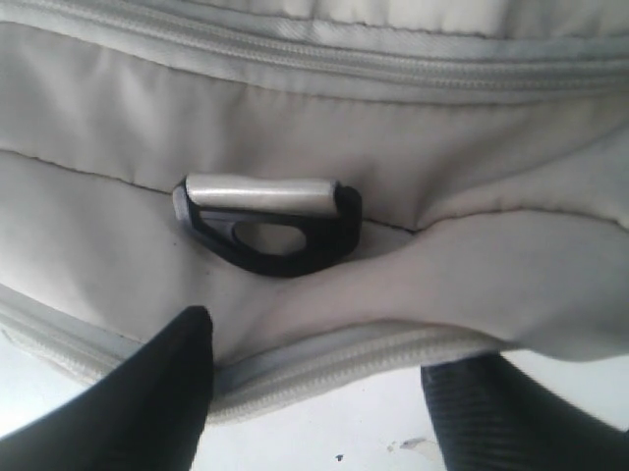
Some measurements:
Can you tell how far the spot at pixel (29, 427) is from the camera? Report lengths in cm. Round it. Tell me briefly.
The spot at pixel (29, 427) has a depth from the camera of 7 cm.
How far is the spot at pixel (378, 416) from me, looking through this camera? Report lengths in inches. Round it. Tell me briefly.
Along the camera's viewing axis, the spot at pixel (378, 416) is 11 in out.
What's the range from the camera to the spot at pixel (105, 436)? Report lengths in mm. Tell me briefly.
The spot at pixel (105, 436) appears at a camera distance of 67 mm.
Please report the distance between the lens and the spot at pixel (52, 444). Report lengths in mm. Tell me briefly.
Seen from the camera, the spot at pixel (52, 444) lies at a depth of 65 mm.
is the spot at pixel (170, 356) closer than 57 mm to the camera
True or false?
False
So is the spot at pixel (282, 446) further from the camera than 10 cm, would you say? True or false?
True
